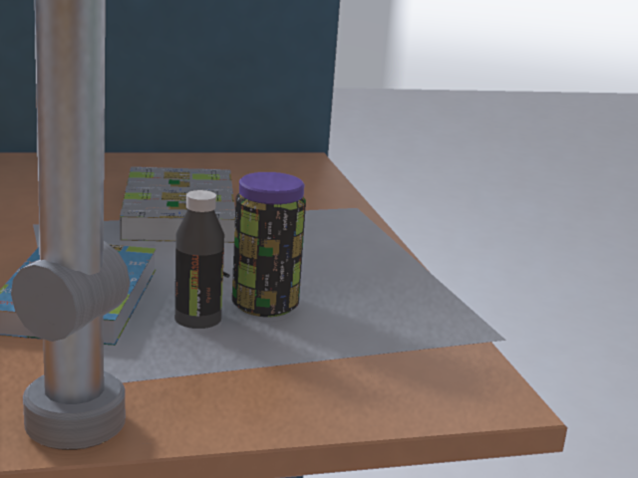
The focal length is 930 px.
Query: How far do you reckon the jar at column 268, row 243 is from the surface at column 574, row 245? Answer in m. Tell me briefly.
Result: Around 2.67 m, point to point.
Query: The surface at column 310, row 136 is how far from the camera? Answer in m. Tell me briefly.
Result: 1.65 m.
Query: how far behind the jar at column 268, row 243, depth-wise, is the surface at column 574, row 245? Answer in m. Tell me briefly.
Result: Approximately 2.48 m.
